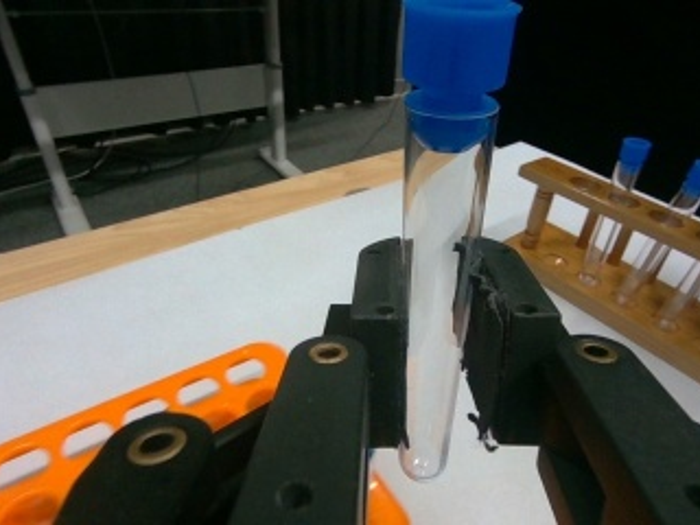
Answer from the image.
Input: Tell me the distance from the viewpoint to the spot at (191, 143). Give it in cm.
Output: 208.6 centimeters
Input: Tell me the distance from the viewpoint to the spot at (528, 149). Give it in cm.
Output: 59.7 centimeters
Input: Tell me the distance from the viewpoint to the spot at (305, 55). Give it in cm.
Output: 225.5 centimeters
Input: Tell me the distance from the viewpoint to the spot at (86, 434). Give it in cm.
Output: 22.7 centimeters
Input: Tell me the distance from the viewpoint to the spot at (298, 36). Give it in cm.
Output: 218.6 centimeters
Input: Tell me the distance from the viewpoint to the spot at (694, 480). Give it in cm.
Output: 4.5 centimeters
